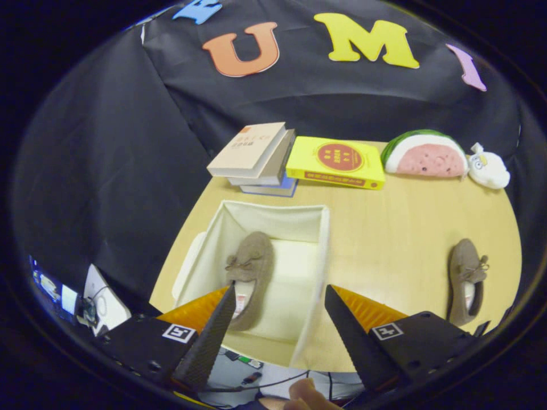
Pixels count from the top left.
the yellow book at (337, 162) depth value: 45.9 centimeters
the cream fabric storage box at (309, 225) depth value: 30.3 centimeters
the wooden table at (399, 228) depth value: 34.9 centimeters
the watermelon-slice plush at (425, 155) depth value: 34.7 centimeters
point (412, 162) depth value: 37.8 centimeters
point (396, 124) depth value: 54.7 centimeters
